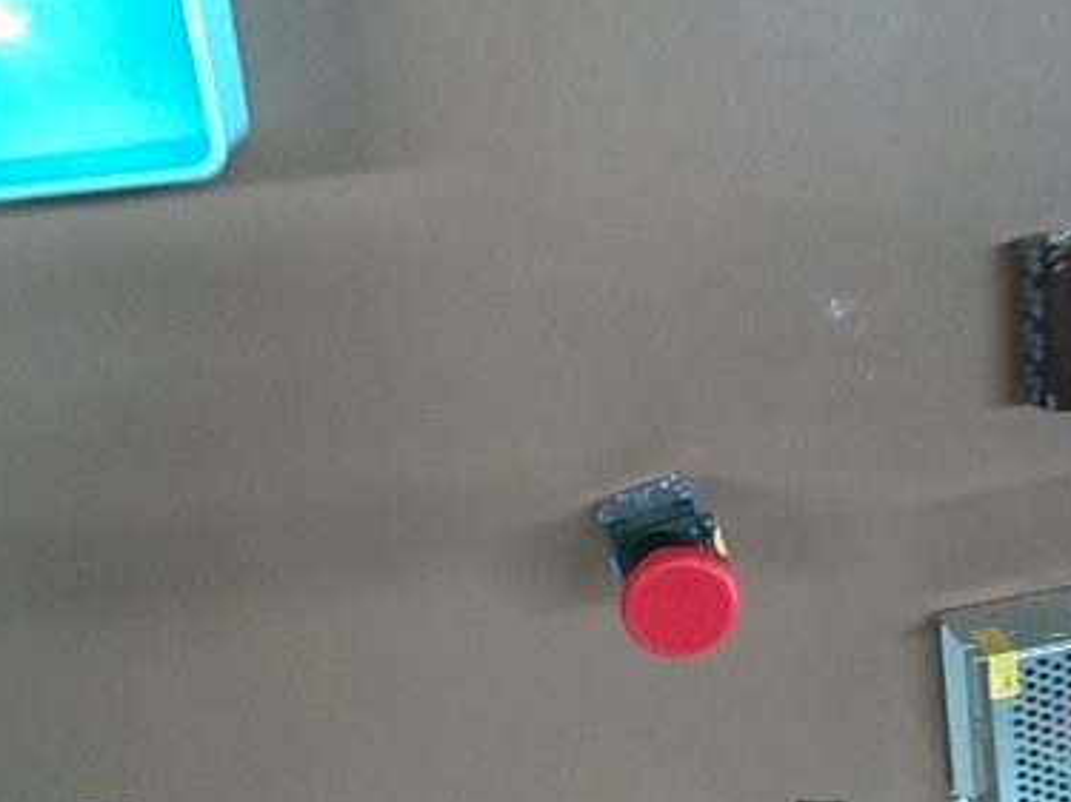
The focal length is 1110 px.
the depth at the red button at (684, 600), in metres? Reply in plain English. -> The distance between the lens and the red button at (684, 600) is 0.354 metres.
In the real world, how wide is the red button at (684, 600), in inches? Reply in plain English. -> The span of the red button at (684, 600) from edge to edge is 1.5 inches.
